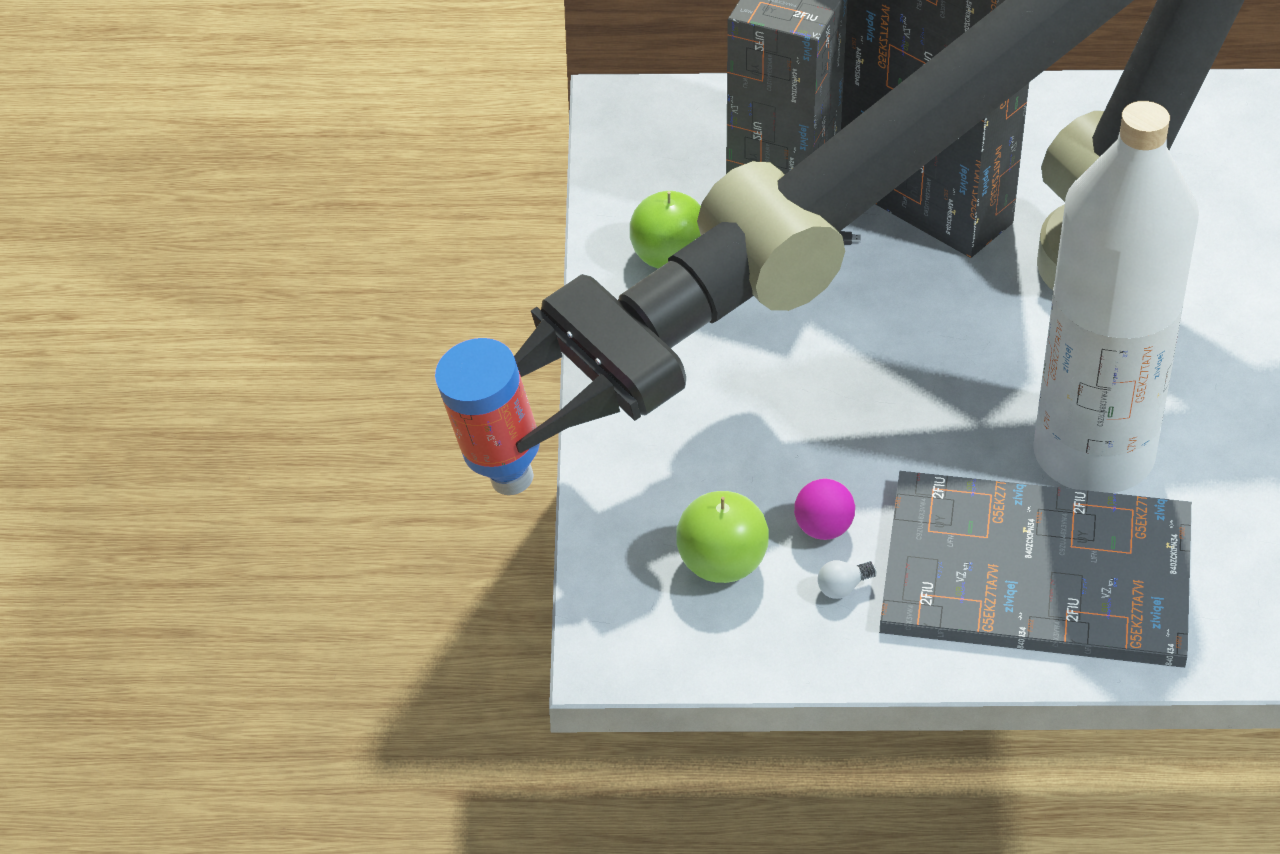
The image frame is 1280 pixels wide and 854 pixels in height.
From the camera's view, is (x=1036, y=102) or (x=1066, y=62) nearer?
(x=1036, y=102)

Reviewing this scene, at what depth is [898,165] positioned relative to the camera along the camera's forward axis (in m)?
1.894

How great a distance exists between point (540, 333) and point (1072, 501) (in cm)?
39.3

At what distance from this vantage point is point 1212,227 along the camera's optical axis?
7.025ft

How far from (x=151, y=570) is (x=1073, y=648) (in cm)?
120.6

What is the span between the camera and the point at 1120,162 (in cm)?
176.8

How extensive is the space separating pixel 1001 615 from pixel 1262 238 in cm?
45.7

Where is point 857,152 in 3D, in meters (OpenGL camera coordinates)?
(0.150, 0.190, -1.891)

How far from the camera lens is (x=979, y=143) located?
2.038 meters

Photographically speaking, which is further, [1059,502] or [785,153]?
[785,153]

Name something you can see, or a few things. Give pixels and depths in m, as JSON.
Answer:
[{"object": "box", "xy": [783, 79], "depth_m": 2.025}, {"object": "bottle", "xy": [488, 411], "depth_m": 1.807}]

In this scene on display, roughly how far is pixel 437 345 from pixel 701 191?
84.8 cm

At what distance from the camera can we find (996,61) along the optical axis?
6.170 feet

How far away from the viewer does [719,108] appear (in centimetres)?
225.0

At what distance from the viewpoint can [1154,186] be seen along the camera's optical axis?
1767mm

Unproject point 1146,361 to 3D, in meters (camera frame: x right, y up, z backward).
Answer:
(0.344, 0.044, -1.857)

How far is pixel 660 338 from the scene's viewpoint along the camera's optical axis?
1.874 meters

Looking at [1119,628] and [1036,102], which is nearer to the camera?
[1119,628]
